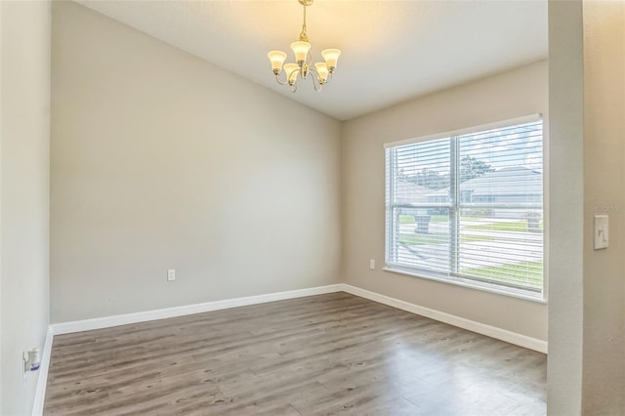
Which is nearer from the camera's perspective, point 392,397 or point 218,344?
point 392,397

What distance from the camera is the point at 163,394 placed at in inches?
98.6

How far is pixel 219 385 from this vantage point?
2.64 m

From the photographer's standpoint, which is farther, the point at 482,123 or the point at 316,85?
the point at 316,85

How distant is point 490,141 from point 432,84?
871 mm

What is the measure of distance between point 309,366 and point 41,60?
3021 millimetres

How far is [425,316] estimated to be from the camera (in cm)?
423

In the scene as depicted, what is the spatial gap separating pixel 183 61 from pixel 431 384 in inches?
161

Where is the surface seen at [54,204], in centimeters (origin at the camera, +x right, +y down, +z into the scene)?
(-248, -3, 360)

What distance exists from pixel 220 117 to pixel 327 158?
5.44ft

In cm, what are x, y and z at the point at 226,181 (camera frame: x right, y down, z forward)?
(-105, -33, 457)

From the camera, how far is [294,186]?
5.12 meters

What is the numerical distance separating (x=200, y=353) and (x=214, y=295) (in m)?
1.34

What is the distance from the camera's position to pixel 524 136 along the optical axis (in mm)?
3350

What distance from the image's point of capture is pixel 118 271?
12.9 feet

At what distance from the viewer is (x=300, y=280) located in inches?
204

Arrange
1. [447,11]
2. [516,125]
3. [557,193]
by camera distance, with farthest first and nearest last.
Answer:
[516,125], [447,11], [557,193]

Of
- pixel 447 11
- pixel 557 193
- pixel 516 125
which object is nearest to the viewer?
pixel 557 193

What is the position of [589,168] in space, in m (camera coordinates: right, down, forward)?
(0.90, -0.13, 1.22)

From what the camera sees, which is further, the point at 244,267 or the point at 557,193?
the point at 244,267

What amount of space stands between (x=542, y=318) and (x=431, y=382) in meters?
1.28

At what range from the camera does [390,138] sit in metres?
4.75

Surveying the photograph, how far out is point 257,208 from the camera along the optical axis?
4.81 metres
